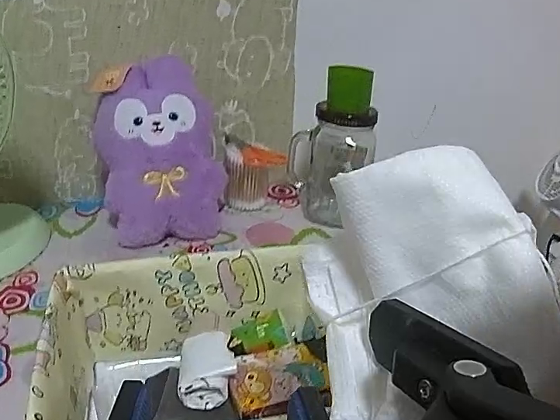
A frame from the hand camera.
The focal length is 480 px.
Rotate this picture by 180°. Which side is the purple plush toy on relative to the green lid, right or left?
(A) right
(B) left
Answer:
A
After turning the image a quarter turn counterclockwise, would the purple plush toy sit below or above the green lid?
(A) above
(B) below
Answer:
B
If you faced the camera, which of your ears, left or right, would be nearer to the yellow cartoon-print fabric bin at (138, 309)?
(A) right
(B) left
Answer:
A
